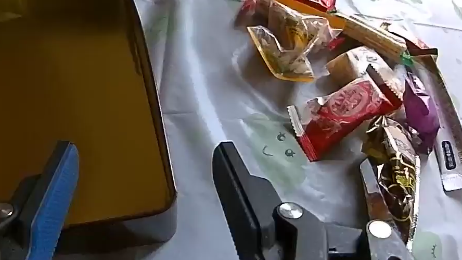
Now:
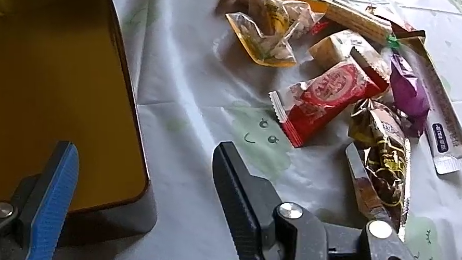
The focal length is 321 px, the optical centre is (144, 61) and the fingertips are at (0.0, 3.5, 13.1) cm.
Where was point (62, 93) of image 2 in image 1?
[81, 99]
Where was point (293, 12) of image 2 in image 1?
[312, 27]
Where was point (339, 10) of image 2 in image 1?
[355, 26]
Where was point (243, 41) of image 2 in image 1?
[263, 54]
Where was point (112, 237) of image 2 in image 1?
[129, 245]
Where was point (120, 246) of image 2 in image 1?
[139, 255]
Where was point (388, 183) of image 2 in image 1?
[399, 199]
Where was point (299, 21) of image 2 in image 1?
[318, 36]
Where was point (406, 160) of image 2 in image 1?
[416, 177]
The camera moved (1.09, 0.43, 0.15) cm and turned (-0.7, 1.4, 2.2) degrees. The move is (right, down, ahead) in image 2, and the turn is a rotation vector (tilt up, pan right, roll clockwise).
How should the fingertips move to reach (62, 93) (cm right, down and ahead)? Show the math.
In image 1: (81, 99)
Lens distortion: too large to triangulate
Depth by eye ~ 25.3 cm
Right of the camera = (x - centre x) * depth / focal length = (62 - 144) * 25.3 / 321 = -6.5 cm
Down from the camera = (y - centre y) * depth / focal length = (93 - 61) * 25.3 / 321 = 2.5 cm
Offset = (right, down, depth) - fingertips = (-6.5, 2.5, 25.3) - (0.0, 3.5, 13.1) = (-6.5, -1.0, 12.2) cm
Between the fingers? no
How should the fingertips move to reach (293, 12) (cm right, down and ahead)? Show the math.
In image 1: (312, 27)
Lens distortion: too large to triangulate
Depth by eye ~ 25.8 cm
Right of the camera ~ 13.2 cm
Down from the camera ~ -4.3 cm
Offset = (right, down, depth) - fingertips = (13.2, -4.3, 25.8) - (0.0, 3.5, 13.1) = (13.2, -7.8, 12.7) cm
Between the fingers? no
